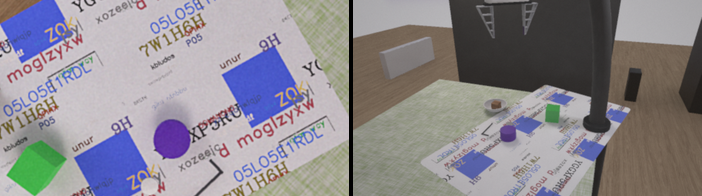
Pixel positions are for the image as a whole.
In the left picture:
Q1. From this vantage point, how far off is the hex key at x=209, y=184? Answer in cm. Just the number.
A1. 45.8

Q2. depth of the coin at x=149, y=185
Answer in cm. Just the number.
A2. 45.8

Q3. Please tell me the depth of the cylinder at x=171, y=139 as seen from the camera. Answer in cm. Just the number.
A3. 42.8

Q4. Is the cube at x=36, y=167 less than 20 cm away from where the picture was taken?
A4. no

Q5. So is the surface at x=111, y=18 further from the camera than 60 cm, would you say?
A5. no

